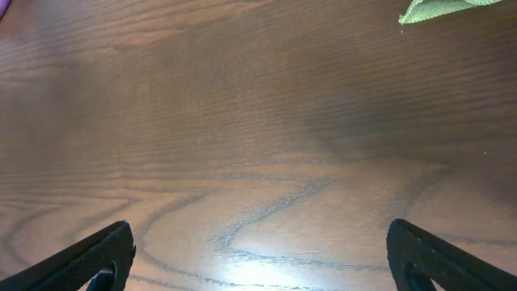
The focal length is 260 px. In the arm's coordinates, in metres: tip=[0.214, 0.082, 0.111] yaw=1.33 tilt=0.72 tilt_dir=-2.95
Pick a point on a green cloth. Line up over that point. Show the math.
Green cloth: at (418, 13)
Going straight down, the gripper lands at: (310, 219)
Gap right in the image ~ 0.091 m
Gap up in the image ~ 0.157 m
Image right, in the arm's axes = (cos(yaw), sin(yaw)) = (cos(1.33), sin(1.33)) = (0.238, 0.971)
Image up, in the arm's axes = (-sin(yaw), cos(yaw)) = (-0.971, 0.238)
Move = gap right * image right + gap up * image up = 0.091 * (0.238, 0.971) + 0.157 * (-0.971, 0.238) = (-0.131, 0.126) m
Target = tip + move = (0.214, 0.082) + (-0.131, 0.126) = (0.083, 0.208) m
Distance to move = sqrt((-0.131)**2 + 0.126**2) = 0.182 m
Lined up before the move (within 0.02 m)? 0.182 >= 0.02, so no
